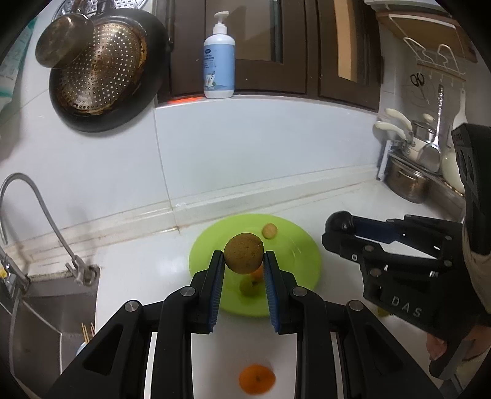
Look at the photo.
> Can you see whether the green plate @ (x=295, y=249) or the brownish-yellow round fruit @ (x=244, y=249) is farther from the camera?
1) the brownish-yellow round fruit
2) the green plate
2) the green plate
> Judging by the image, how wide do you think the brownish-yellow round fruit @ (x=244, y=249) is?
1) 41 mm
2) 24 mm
2) 24 mm
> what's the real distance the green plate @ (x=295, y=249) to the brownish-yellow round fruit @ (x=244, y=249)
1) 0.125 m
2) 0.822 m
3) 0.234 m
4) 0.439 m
3) 0.234 m
